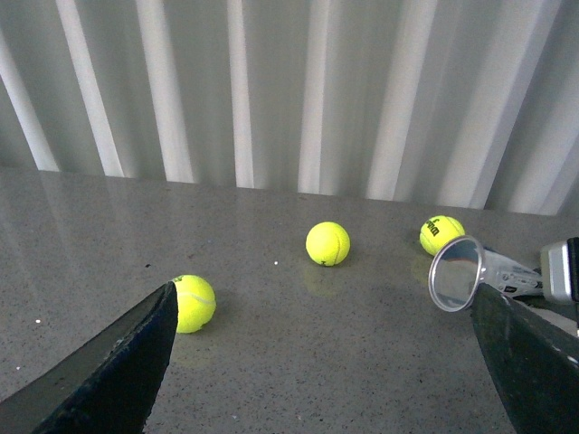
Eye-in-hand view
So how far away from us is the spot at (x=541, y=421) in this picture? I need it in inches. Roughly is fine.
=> 3
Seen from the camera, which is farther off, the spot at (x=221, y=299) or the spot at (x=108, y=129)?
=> spot at (x=108, y=129)
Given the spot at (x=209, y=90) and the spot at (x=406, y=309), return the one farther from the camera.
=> spot at (x=209, y=90)
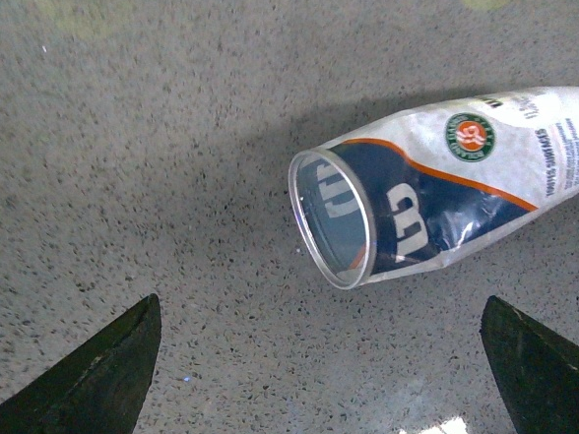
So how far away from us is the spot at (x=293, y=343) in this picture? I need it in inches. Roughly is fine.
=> 9
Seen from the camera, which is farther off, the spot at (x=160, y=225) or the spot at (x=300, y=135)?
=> spot at (x=300, y=135)
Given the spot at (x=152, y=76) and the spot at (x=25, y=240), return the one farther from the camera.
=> spot at (x=152, y=76)
